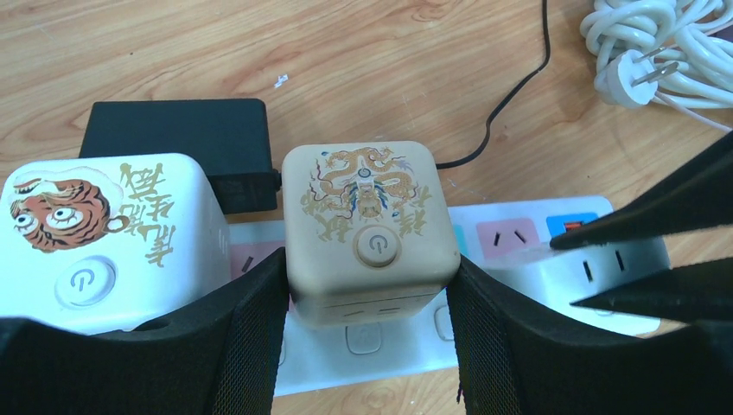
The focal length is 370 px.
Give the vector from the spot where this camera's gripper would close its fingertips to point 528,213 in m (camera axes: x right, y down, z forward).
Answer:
(0.085, -0.017, 0.053)

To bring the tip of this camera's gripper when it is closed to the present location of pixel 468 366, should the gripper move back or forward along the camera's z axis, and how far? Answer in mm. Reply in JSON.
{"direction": "back", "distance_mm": 29}

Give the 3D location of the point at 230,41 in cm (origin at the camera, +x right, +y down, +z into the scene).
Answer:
(-8.4, -10.0, 21.9)

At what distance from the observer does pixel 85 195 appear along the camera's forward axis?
4.41 inches

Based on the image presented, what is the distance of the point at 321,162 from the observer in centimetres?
12.9

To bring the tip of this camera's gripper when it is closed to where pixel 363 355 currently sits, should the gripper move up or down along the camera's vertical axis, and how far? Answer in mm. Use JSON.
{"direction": "down", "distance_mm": 47}

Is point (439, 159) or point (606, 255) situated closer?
point (606, 255)

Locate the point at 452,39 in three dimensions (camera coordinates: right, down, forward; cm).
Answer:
(5.3, -11.5, 24.9)

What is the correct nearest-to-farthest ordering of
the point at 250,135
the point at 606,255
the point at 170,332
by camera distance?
1. the point at 170,332
2. the point at 606,255
3. the point at 250,135

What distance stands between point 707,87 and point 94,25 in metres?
0.39

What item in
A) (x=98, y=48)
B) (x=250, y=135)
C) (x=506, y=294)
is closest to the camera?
(x=506, y=294)

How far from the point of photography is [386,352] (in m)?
0.17

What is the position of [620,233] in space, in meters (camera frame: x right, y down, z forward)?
(0.076, 0.007, 0.114)

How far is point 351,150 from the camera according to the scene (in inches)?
5.25

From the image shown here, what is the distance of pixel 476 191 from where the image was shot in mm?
235

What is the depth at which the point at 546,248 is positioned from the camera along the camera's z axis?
0.15 meters

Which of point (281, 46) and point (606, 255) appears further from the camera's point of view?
point (281, 46)

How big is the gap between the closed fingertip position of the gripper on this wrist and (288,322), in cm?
5.1

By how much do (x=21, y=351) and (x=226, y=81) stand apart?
20.4cm

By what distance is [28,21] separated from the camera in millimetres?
198

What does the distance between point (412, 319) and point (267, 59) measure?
0.17 meters

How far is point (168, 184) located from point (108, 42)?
14.6 cm

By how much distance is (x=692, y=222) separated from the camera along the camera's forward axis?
0.09m

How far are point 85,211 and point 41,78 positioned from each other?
0.464ft

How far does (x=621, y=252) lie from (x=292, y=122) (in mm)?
174

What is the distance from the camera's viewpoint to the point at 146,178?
4.64 inches

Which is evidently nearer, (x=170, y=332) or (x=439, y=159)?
(x=170, y=332)
